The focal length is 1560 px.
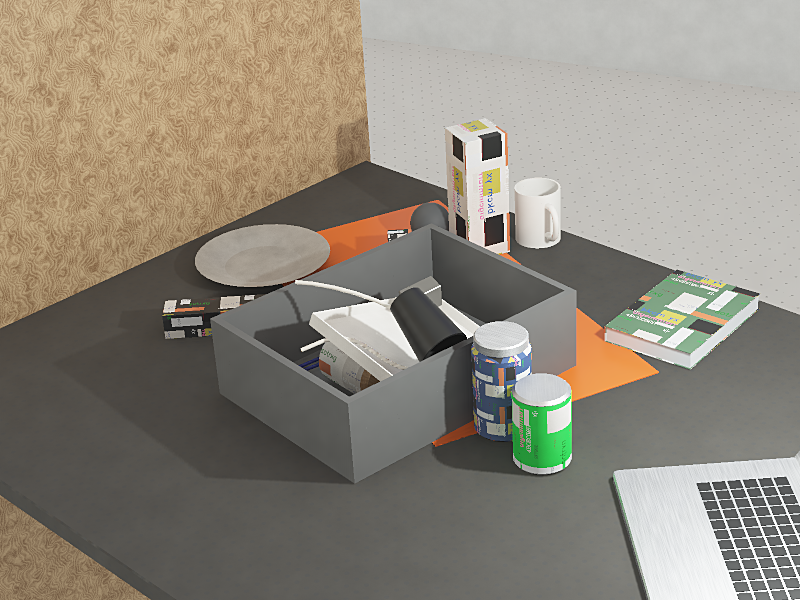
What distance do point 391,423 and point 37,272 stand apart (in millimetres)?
714

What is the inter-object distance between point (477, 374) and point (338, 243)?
0.627 meters

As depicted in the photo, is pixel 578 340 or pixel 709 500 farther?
pixel 578 340

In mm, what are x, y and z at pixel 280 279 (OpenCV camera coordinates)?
(-187, -32, 2444)

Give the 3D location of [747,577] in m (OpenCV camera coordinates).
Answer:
(0.391, 0.312, 1.753)

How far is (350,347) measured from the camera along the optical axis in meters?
2.057

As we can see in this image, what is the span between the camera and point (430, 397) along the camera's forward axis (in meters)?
2.008

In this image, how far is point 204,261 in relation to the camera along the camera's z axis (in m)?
2.493

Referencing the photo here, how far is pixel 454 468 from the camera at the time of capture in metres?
1.988

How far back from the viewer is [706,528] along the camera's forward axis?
183.4 cm

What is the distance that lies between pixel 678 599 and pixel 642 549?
95 mm

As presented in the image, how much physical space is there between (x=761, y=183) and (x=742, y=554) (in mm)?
2799

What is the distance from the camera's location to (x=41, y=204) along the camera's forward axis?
2.358 m

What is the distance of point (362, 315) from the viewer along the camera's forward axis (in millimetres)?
2171

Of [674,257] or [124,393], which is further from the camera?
[674,257]

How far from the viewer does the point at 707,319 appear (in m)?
2.227
